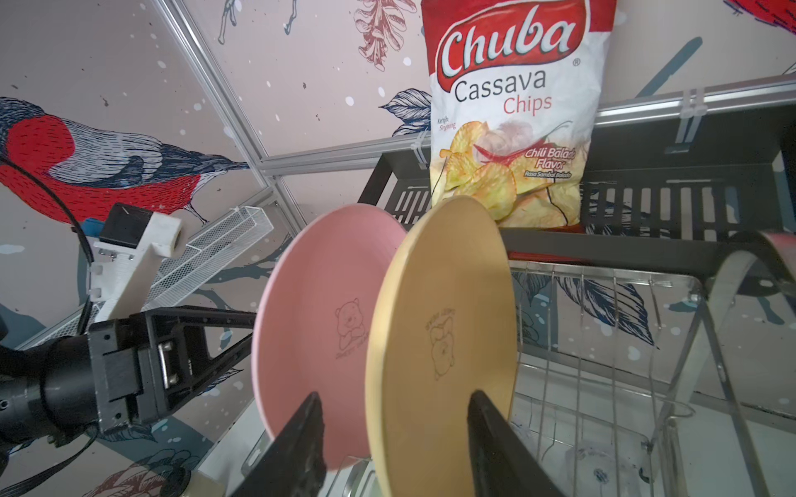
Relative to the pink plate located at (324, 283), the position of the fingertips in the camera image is lower.
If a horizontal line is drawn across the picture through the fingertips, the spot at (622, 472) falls below it.
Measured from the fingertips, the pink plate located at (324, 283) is 14.0cm away.
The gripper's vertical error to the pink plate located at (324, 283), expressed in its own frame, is 3.8cm down.
